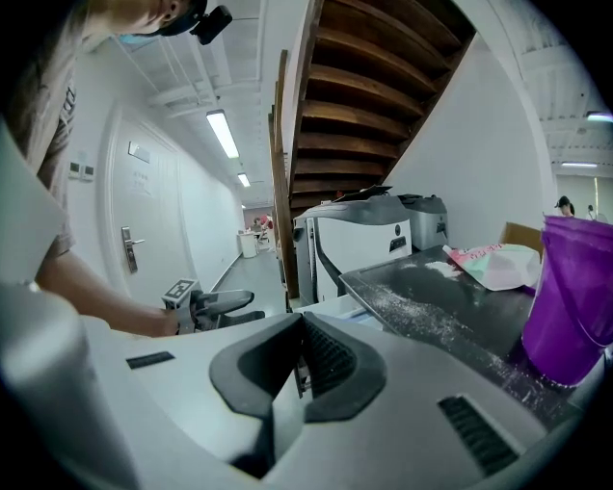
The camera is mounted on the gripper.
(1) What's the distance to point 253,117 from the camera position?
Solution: 5.4 feet
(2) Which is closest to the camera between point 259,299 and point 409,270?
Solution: Point 409,270
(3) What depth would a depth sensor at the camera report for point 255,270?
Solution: 9.9 feet
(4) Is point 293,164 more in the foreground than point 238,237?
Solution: Yes
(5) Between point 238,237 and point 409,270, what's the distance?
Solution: 15.2 feet
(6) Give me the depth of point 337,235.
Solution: 2.1 feet
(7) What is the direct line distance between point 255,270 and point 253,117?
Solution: 9.2 feet
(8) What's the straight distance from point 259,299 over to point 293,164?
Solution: 5.6 feet
